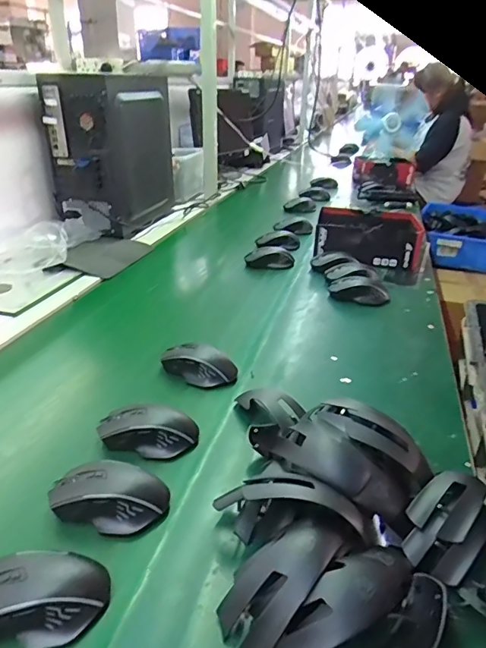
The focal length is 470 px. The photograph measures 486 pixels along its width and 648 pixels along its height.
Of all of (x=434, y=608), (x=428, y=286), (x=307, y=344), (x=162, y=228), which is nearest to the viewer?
(x=434, y=608)

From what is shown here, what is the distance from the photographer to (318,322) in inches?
33.87

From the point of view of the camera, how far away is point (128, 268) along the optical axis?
1.047m

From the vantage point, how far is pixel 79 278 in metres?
1.001

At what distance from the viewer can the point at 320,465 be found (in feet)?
1.478

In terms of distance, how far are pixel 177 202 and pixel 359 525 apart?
51.52 inches

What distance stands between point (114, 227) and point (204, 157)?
53.6 centimetres

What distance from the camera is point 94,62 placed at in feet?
5.227

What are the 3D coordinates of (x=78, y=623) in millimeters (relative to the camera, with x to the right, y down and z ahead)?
(-131, 239, 375)

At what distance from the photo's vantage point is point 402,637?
1.126ft

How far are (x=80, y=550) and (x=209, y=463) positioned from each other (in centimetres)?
15.2

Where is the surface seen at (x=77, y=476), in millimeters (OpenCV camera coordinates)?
(-168, 155, 478)

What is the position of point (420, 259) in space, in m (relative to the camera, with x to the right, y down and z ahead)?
(0.408, -0.148, 1.082)

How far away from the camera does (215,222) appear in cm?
167.4

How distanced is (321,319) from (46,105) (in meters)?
0.829

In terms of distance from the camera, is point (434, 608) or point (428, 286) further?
point (428, 286)

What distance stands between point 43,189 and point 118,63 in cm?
65.6

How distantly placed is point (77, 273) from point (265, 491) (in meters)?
0.761

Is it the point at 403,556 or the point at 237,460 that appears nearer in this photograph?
the point at 403,556

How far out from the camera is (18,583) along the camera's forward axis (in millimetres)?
370

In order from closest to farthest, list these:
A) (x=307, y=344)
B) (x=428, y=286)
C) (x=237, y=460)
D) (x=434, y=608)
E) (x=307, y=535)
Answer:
(x=434, y=608) → (x=307, y=535) → (x=237, y=460) → (x=307, y=344) → (x=428, y=286)

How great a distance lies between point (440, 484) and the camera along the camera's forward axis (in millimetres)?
458

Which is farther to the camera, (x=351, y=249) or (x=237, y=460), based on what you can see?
(x=351, y=249)
